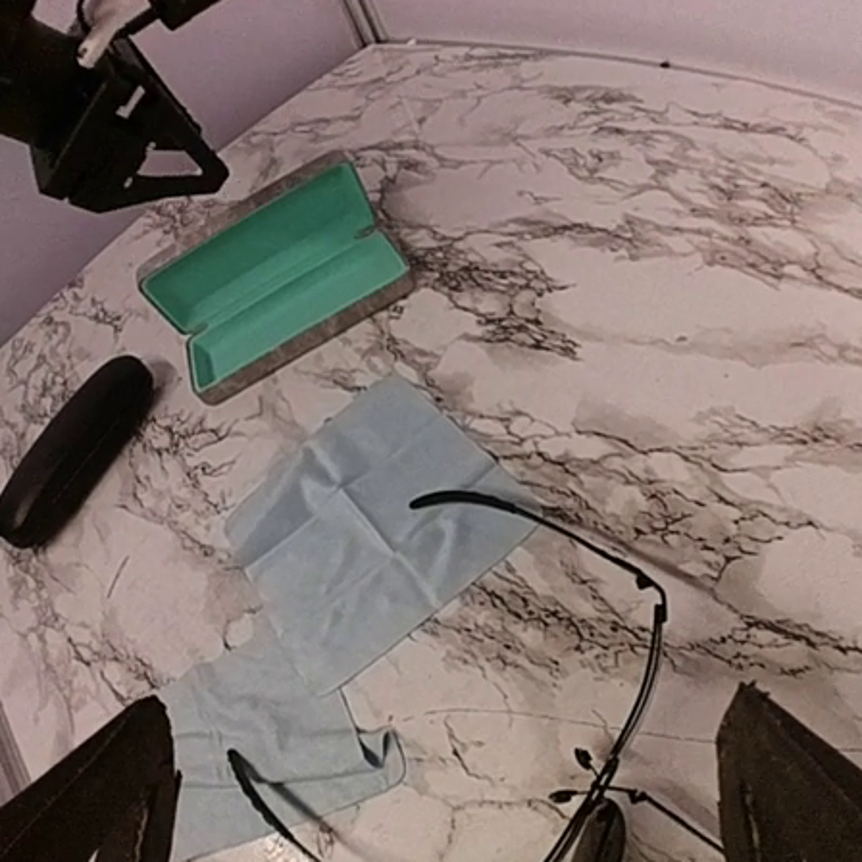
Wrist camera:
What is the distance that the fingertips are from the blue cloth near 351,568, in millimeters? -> 224 millimeters
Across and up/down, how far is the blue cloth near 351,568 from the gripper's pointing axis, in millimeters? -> left: 43 millimeters and down: 117 millimeters
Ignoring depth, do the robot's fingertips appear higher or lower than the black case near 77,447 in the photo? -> lower
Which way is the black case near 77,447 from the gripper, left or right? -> left
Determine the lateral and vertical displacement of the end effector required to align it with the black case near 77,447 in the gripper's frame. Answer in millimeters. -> left: 240 millimeters and down: 109 millimeters
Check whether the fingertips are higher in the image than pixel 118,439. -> no
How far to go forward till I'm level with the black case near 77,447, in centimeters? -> 28.5 centimeters
